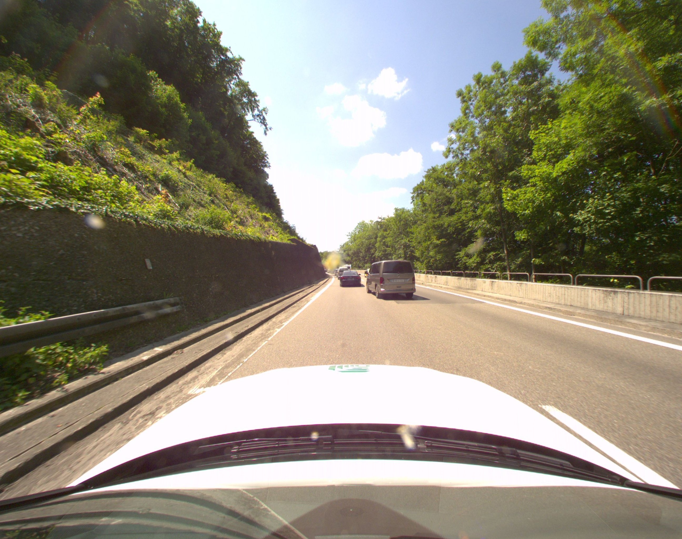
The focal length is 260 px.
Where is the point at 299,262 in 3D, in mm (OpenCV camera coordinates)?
(-4143, -498, 22676)

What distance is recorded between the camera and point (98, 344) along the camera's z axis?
370 centimetres

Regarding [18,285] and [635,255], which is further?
[635,255]

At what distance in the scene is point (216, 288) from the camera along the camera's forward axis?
7.59 metres

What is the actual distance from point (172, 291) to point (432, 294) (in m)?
12.3

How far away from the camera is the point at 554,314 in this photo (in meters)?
8.22

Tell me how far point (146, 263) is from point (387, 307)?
7585 millimetres

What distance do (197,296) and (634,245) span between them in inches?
637

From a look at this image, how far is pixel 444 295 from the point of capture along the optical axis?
1377 centimetres

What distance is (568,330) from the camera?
6138mm

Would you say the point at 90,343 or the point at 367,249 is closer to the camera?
the point at 90,343

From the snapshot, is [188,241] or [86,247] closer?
[86,247]

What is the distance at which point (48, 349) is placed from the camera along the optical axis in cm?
322

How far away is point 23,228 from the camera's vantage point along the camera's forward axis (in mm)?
3885

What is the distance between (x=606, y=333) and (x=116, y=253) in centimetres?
1022

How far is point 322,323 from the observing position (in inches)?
281

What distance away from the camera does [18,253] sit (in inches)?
148

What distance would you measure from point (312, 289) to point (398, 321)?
11.7m

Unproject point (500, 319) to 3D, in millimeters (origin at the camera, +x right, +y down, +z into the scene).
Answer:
(4503, 1465, 7424)

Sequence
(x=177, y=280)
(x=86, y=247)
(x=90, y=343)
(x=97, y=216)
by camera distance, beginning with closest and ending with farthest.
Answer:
(x=90, y=343)
(x=86, y=247)
(x=97, y=216)
(x=177, y=280)

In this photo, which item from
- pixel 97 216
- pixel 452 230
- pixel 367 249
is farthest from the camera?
pixel 367 249

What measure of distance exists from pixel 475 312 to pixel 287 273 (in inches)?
463

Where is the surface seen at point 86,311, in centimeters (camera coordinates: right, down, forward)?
(-378, 63, 371)
